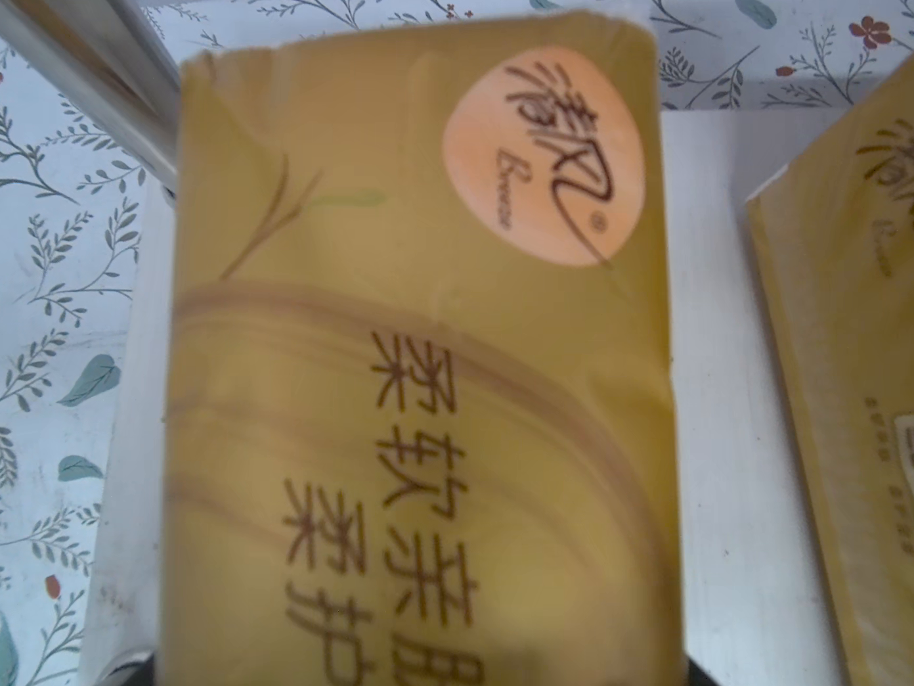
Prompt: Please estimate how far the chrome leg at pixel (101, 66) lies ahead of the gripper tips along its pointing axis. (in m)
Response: Around 0.064 m

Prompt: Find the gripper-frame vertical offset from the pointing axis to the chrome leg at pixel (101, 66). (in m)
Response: Up 0.101 m

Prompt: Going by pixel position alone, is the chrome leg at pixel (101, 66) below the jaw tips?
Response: No

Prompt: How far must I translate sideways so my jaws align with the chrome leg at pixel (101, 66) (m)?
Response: Left 0.079 m

